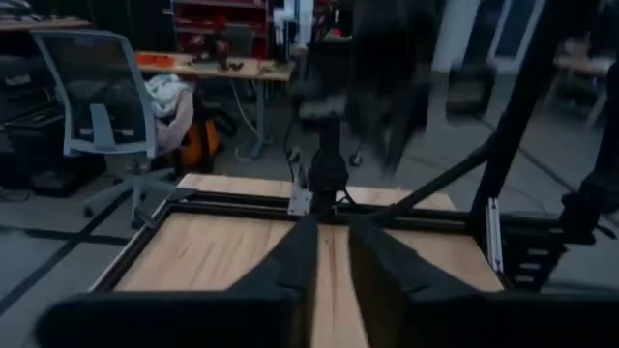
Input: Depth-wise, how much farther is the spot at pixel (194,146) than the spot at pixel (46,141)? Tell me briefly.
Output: 0.45m behind.
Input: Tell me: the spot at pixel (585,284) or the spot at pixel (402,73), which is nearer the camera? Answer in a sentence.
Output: The spot at pixel (402,73) is closest.
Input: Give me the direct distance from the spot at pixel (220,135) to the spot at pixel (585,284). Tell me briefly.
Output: About 2.88m apart.
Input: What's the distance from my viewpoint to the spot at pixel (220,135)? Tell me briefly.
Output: Maybe 2.97m.
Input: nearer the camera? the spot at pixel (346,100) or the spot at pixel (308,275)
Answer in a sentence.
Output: Pretty sure it's the spot at pixel (308,275).
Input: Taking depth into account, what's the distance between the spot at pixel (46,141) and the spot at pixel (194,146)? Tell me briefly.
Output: Estimated: 0.87m.
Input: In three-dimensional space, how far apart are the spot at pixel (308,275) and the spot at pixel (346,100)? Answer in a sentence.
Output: That's roughly 0.25m.
